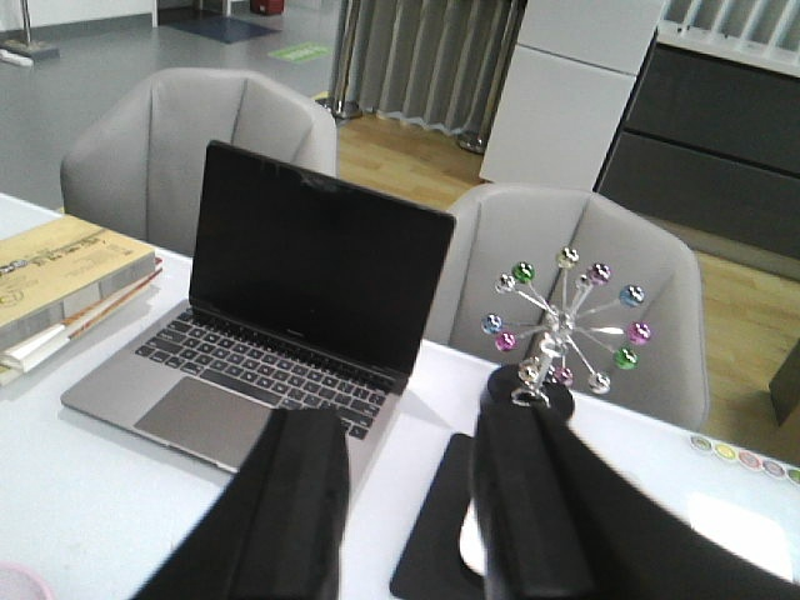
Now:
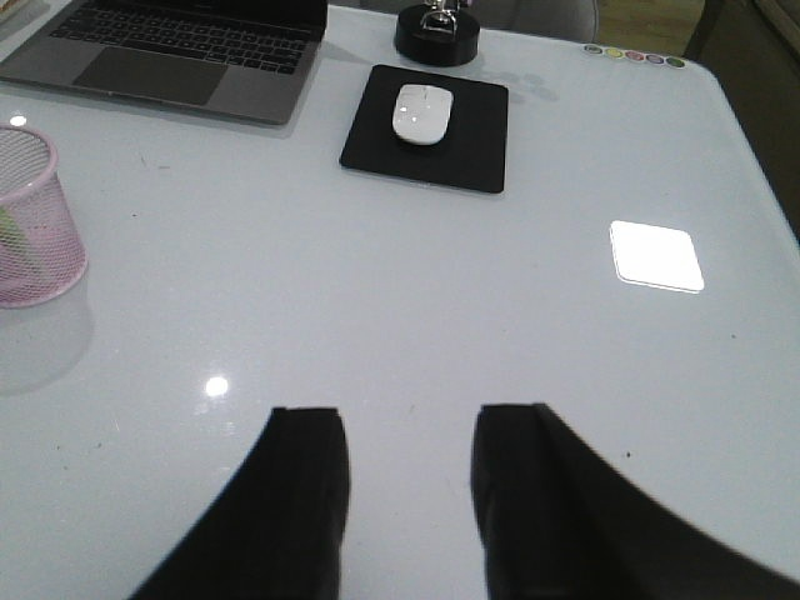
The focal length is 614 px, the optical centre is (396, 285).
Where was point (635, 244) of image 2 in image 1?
out of view
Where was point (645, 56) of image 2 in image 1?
[762, 462]
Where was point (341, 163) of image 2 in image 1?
[392, 588]
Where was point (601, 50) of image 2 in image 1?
[711, 445]
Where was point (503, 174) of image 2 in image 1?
out of view
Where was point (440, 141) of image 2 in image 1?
hidden
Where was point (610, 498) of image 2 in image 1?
on the gripper
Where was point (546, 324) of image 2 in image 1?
out of view
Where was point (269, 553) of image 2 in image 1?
on the gripper
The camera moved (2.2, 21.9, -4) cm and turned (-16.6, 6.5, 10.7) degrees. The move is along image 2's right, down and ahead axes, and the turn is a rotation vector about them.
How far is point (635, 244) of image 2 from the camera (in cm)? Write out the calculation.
Same point in image 1: out of view, so can't triangulate
Depth ≈ 57.2 cm
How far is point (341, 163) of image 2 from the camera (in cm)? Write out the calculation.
Same point in image 1: (392, 588)
Lens distortion: small
Corrected for the turn = (392, 588) rotated by (16.6, -6.5, -10.7) degrees = (361, 393)
Disparity in y = 393 − 163 = 230 px
Pixels from centre = 393 − 285 = 108 px
Depth = (focal length × move down − pixels from centre × move ahead) ÷ disparity = (614 × 21.9 − 108 × (-4)) ÷ 230 = (13446.6 − (-432)) ÷ 230 = 13878.6 ÷ 230 = 60.3 cm
